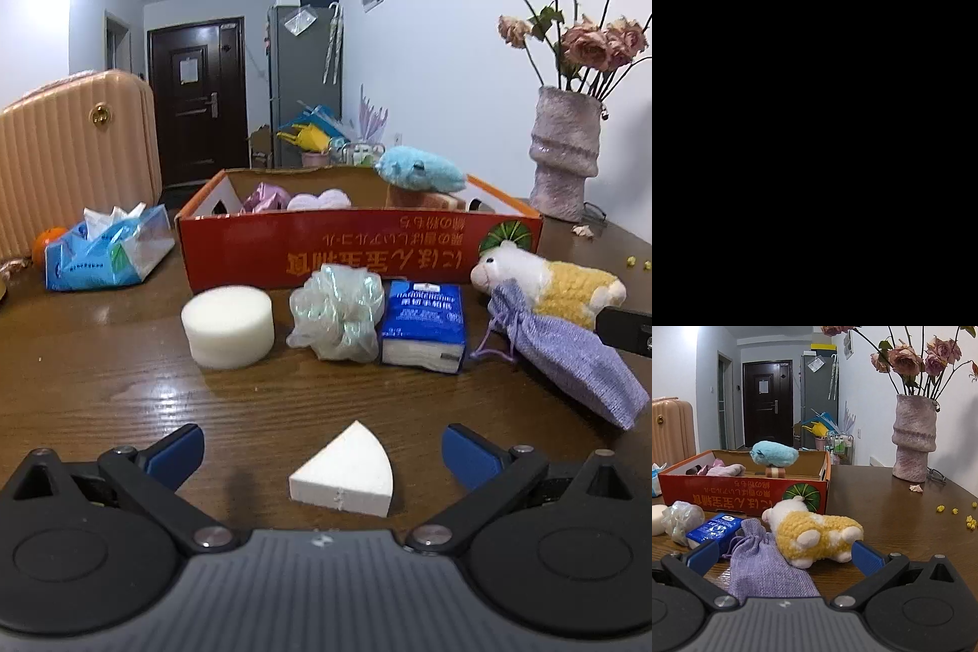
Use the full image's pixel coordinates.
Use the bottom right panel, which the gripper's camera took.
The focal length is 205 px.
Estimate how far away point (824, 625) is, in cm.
4.6
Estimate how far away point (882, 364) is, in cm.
46.2
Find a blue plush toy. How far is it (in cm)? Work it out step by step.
Location: (774, 454)
Edges: (772, 466), (776, 442)
Apparent size = √((776 − 772)² + (466 − 442)²) = 24 px
Real size ≈ 4.4 cm
Distance = focal length × real size / apparent size = 205 × 4.4 / 24 = 37.6 cm
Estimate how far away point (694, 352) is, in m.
2.14
